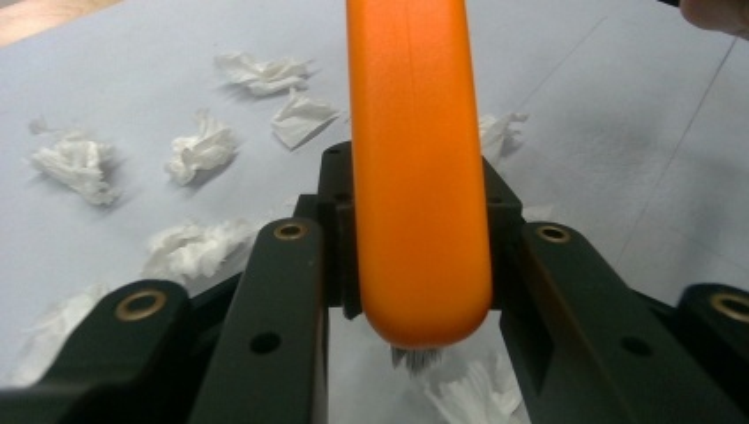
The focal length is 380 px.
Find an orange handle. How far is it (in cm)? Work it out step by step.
Pixel: (424, 265)
Edges: (355, 176), (480, 167)
Apparent span = √((480 − 355)² + (176 − 167)²) = 125 px
Real span ≈ 2.6 cm
Distance from the camera = focal length × real span ÷ apparent span = 380 × 2.6 ÷ 125 = 7.9 cm
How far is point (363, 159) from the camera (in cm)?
7.9
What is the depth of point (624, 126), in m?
0.247
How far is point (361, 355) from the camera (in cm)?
15.9
